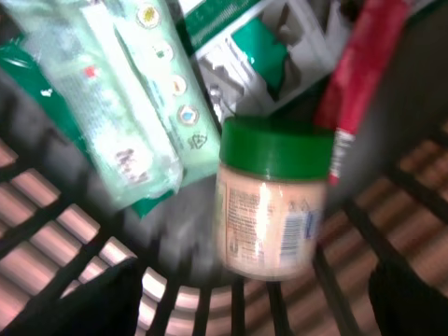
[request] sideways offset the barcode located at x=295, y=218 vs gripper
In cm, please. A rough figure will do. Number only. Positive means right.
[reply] 2
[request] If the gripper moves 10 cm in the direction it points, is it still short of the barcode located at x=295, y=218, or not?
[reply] no
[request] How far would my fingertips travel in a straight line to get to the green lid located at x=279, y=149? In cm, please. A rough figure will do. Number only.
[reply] 7
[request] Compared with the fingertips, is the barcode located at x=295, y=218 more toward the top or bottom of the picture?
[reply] top
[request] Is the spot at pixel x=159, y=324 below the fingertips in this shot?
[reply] yes
